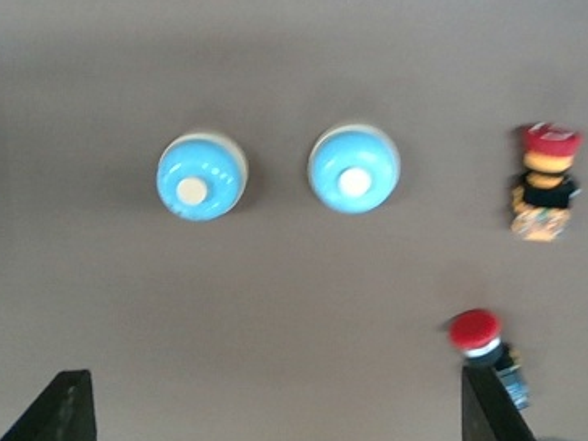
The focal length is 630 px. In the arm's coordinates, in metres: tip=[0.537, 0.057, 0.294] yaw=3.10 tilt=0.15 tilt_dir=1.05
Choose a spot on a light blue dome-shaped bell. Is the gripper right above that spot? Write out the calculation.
Light blue dome-shaped bell: at (356, 163)
Where the gripper would land: (327, 137)
Error right in the picture: about 0.020 m
Error up in the picture: about -0.014 m
Picture right, in the arm's axes = (cos(yaw), sin(yaw)) = (cos(3.10), sin(3.10)) = (-0.999, 0.042)
Picture up, in the arm's axes = (-sin(yaw), cos(yaw)) = (-0.042, -0.999)
Move = error right * picture right + error up * picture up = 0.020 * (-0.999, 0.042) + (-0.014) * (-0.042, -0.999) = (-0.019, 0.015) m
Goal = tip + move = (0.537, 0.057) + (-0.019, 0.015) = (0.518, 0.072) m
Length of the move = sqrt((-0.019)^2 + 0.015^2) = 0.024 m
Lined up (within 0.02 m)? 0.024 >= 0.02, so no
